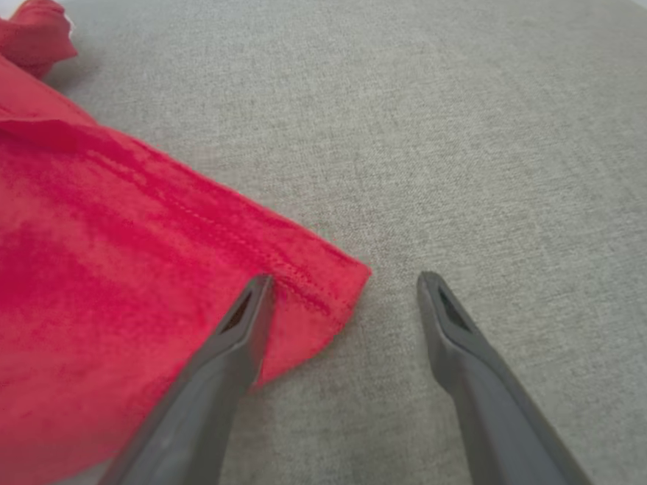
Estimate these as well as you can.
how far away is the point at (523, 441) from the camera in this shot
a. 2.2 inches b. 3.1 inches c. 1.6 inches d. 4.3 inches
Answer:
a
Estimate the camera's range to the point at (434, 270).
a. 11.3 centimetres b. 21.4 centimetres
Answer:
a
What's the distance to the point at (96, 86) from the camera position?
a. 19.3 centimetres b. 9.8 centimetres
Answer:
a
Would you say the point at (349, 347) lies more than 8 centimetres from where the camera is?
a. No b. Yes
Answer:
b
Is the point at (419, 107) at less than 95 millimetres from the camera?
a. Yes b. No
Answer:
b
